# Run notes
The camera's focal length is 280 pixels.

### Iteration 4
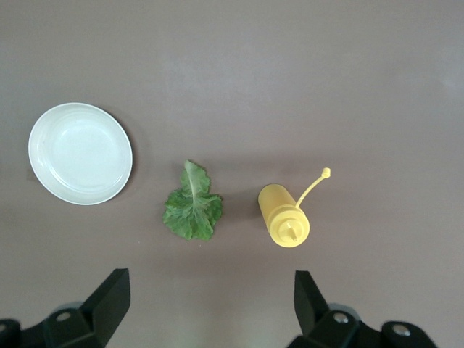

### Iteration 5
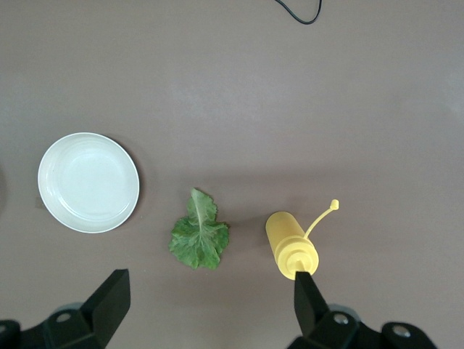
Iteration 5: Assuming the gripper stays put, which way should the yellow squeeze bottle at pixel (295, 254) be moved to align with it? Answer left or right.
left
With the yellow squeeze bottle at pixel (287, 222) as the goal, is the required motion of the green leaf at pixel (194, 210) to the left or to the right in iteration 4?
right
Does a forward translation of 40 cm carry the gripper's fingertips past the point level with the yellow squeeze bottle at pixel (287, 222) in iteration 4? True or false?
true
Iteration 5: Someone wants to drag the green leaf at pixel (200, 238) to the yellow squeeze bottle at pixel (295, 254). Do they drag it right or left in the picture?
right
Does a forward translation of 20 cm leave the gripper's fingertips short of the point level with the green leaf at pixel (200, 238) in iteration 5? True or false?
true
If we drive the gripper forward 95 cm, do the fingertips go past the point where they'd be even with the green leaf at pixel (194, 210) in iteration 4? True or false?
true
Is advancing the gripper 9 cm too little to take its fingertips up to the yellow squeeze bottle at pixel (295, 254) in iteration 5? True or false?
true
